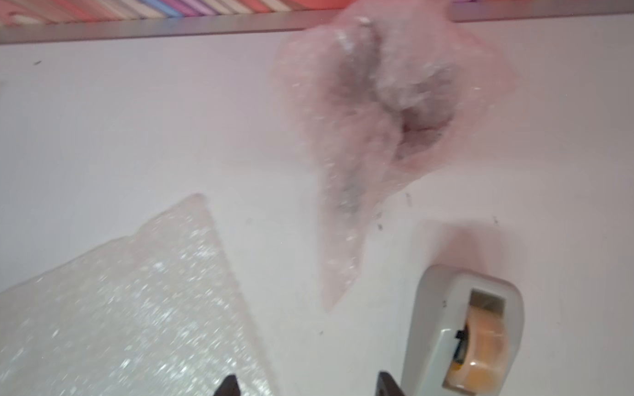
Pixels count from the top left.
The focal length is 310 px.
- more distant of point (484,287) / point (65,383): Point (65,383).
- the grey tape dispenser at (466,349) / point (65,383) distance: 11.8 inches.
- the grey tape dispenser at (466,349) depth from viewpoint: 7.3 inches.
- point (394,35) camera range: 7.3 inches.
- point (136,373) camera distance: 9.3 inches.
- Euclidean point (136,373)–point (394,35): 11.5 inches.
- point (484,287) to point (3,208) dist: 15.7 inches.
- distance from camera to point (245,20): 12.8 inches.
